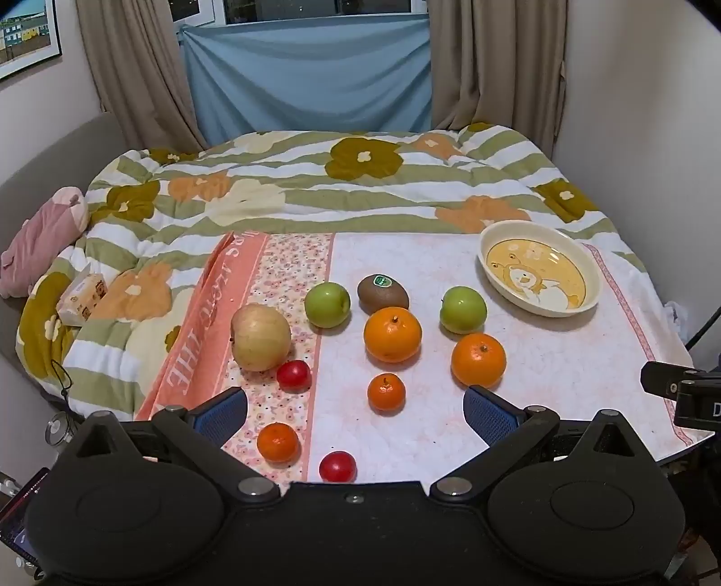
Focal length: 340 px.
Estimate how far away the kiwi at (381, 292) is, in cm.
41.2
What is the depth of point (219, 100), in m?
1.314
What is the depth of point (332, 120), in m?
1.443
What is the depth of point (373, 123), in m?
1.462
